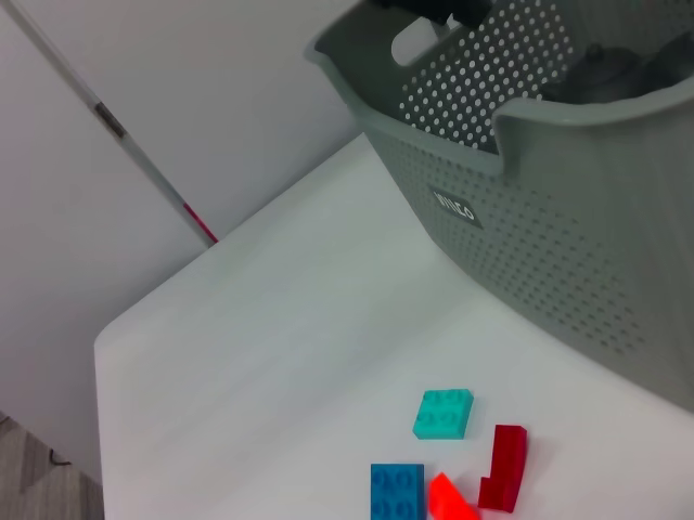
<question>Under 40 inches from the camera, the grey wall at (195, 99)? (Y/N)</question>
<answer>Y.</answer>
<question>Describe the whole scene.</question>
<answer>A white table with a rounded corner stands next to plain pale panels. A grey basket with many small holes holds some dark items, and several bright toy pieces lie on the table near it. A bit of wood-look floor shows at the lower left.</answer>
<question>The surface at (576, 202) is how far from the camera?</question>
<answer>10 inches.</answer>
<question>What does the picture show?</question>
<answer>A grey perforated plastic basket and a few colourful toy blocks sit on a white table.</answer>
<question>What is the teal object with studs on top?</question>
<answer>It is a toy building brick.</answer>
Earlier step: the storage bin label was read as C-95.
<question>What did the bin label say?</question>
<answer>The bin label said C-95.</answer>
